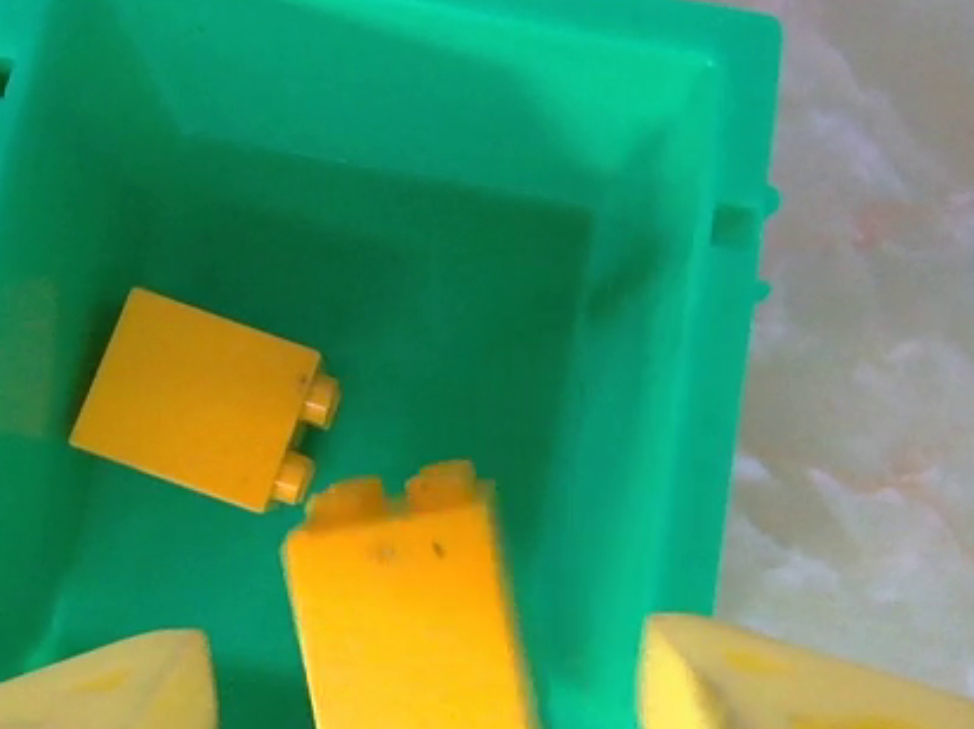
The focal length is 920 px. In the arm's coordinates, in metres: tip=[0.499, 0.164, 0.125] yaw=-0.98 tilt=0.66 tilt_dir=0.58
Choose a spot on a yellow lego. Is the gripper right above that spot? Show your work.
Yellow lego: pixel (413, 647)
Where the gripper would land: (421, 611)
Gap right in the image ~ -0.001 m
Gap up in the image ~ -0.005 m
Image right, in the arm's axes = (cos(yaw), sin(yaw)) = (cos(-0.98), sin(-0.98)) = (0.557, -0.830)
Image up, in the arm's axes = (-sin(yaw), cos(yaw)) = (0.830, 0.557)
Move = gap right * image right + gap up * image up = -0.001 * (0.557, -0.830) + (-0.005) * (0.830, 0.557) = (-0.005, -0.002) m
Target = tip + move = (0.499, 0.164) + (-0.005, -0.002) = (0.494, 0.162) m
Length of the move = sqrt((-0.005)**2 + (-0.002)**2) = 0.005 m
Lined up (within 0.02 m)? 0.005 < 0.02, so yes
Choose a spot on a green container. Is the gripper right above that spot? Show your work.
Green container: pixel (696, 329)
Where the gripper would land: (421, 611)
Gap right in the image ~ 0.040 m
Gap up in the image ~ 0.040 m
Image right, in the arm's axes = (cos(yaw), sin(yaw)) = (cos(-0.98), sin(-0.98)) = (0.557, -0.830)
Image up, in the arm's axes = (-sin(yaw), cos(yaw)) = (0.830, 0.557)
Move = gap right * image right + gap up * image up = 0.040 * (0.557, -0.830) + 0.040 * (0.830, 0.557) = (0.055, -0.011) m
Target = tip + move = (0.499, 0.164) + (0.055, -0.011) = (0.554, 0.153) m
Length of the move = sqrt(0.055**2 + (-0.011)**2) = 0.056 m
Lined up (within 0.02 m)? 0.056 >= 0.02, so no
